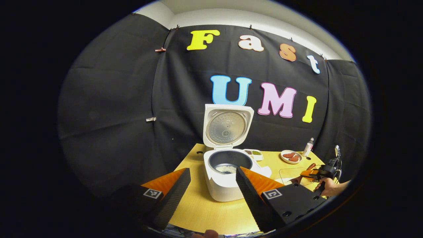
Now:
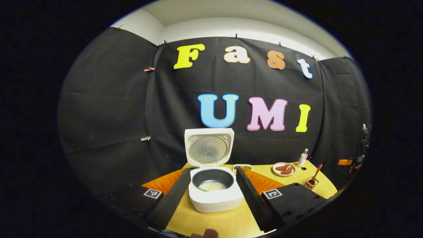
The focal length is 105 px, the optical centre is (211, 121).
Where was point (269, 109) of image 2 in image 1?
[279, 96]
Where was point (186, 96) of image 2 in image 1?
[197, 76]
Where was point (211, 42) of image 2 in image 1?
[226, 30]
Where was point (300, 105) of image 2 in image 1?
[308, 97]
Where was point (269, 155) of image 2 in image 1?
[275, 142]
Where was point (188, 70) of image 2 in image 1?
[202, 52]
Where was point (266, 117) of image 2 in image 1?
[276, 103]
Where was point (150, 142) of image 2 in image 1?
[156, 123]
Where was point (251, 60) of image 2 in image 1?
[264, 49]
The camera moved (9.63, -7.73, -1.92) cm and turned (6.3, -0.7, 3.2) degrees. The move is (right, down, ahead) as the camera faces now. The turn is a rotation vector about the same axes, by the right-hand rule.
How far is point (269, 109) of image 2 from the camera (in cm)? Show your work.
In image 1: (279, 96)
Lens distortion: too large to triangulate
Estimated depth ≈ 78.0 cm
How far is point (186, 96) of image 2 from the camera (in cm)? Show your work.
In image 1: (197, 76)
Lens distortion: too large to triangulate
Estimated depth ≈ 83.1 cm
